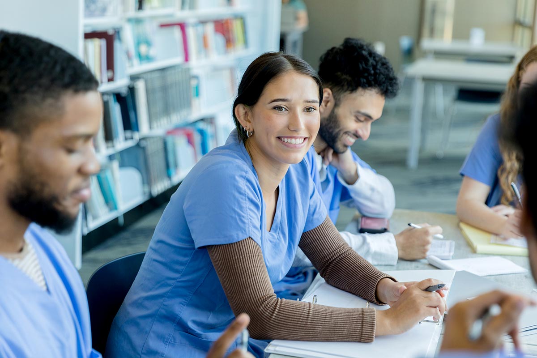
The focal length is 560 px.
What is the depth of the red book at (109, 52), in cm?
317.6
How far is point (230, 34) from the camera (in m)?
4.758
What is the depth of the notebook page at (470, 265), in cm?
157.9
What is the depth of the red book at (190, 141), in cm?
413.1
